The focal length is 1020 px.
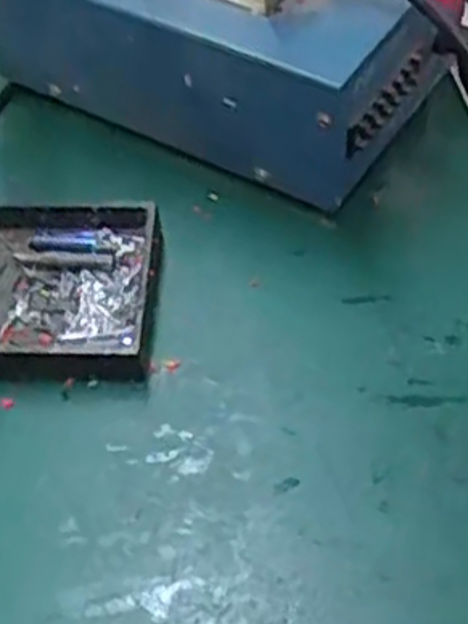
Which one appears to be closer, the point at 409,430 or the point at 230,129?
the point at 409,430

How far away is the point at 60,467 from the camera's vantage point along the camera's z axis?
1.163 feet

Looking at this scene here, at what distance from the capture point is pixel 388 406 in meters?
0.36

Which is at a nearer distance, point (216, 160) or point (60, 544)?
point (60, 544)

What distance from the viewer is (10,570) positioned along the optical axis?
332 mm

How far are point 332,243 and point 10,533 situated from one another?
0.562 ft

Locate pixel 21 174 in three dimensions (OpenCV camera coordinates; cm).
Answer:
(-9.5, -6.1, 45.7)

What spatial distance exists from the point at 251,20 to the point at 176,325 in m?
0.12

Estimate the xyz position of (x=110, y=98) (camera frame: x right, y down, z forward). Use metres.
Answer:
(-0.055, -0.095, 0.455)

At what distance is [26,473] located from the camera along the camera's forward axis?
35.3cm

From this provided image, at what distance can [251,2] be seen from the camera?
0.41m

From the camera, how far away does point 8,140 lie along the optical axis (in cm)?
46.8

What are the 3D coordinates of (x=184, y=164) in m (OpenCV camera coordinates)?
(-0.022, -0.065, 0.452)

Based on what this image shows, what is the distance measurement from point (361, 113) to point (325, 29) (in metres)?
0.04

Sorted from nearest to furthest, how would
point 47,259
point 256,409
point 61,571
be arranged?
point 61,571 < point 256,409 < point 47,259

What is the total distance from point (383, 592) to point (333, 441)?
0.189 feet

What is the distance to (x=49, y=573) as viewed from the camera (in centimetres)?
33.1

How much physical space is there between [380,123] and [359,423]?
0.13 meters

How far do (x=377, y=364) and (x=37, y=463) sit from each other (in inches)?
4.99

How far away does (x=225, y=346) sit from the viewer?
1.257ft

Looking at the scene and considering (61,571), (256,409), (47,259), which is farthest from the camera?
(47,259)

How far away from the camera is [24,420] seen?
0.37 m

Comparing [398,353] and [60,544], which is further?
[398,353]
